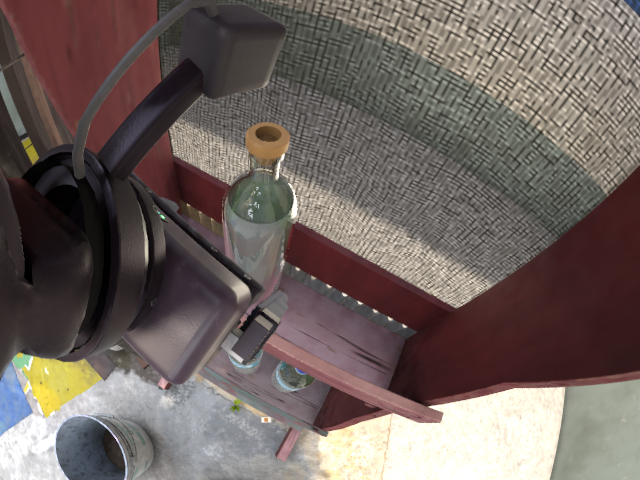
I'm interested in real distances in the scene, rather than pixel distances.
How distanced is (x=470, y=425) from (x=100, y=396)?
6.086ft

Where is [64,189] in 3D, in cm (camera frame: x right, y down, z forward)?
(-10.1, -2.0, 8.0)

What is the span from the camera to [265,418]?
1.05m

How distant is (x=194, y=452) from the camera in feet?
2.92

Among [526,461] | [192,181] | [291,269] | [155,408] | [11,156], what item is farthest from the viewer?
[526,461]

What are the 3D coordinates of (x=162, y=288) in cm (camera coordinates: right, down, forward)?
(-5.5, 1.7, 8.9)

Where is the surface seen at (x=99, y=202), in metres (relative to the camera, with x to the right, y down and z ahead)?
(-0.064, -0.011, 0.065)

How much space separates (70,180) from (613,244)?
32.2 cm

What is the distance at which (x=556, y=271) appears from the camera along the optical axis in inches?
8.06

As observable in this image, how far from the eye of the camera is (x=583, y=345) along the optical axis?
136 millimetres

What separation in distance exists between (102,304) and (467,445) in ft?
5.69

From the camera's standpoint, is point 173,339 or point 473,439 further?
point 473,439

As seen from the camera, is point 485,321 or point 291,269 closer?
point 485,321

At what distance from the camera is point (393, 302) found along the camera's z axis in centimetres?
43.8

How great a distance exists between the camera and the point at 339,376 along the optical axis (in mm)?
315

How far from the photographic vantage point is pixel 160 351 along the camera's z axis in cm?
8.7

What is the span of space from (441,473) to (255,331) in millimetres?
1582

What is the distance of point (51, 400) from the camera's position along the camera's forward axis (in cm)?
76.8

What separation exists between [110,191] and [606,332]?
10.65 inches

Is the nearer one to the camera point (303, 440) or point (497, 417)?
point (303, 440)

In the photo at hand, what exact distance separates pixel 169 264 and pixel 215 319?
2.5 centimetres

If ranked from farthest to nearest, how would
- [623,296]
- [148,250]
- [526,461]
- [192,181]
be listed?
[526,461] > [192,181] > [623,296] > [148,250]

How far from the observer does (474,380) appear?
0.805 feet
